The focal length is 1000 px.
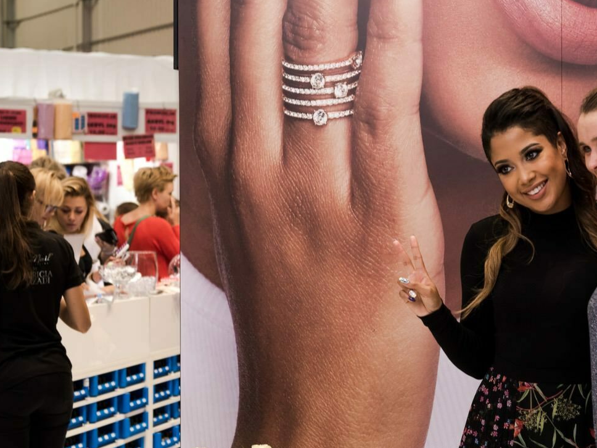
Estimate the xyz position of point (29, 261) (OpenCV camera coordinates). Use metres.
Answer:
(-0.91, 0.13, 3.43)

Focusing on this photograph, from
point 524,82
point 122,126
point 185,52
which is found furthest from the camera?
point 122,126

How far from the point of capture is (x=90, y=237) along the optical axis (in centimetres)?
606

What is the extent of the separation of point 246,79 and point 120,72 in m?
6.75

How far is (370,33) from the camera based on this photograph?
2.96m

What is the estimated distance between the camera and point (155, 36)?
14.1m

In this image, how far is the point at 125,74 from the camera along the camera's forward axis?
9675 millimetres

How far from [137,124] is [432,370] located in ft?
19.3

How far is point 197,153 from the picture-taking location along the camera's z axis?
3.27 m

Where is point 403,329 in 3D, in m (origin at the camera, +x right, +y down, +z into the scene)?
(0.31, 0.32, 2.98)

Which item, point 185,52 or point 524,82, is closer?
point 524,82

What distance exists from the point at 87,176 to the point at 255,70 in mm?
8171

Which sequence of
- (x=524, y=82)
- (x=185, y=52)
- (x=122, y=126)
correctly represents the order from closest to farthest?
(x=524, y=82) < (x=185, y=52) < (x=122, y=126)

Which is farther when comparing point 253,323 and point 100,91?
point 100,91

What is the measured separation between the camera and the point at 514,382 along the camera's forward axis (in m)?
2.15

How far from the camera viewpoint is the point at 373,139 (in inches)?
117

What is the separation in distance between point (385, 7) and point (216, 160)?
2.44ft

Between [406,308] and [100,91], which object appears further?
[100,91]

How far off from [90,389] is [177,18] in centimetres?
215

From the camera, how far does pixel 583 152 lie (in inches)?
75.9

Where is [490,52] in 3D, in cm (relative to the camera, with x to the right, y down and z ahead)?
(55, -49, 281)

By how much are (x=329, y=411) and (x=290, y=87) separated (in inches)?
40.1

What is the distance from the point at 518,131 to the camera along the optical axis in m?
2.06
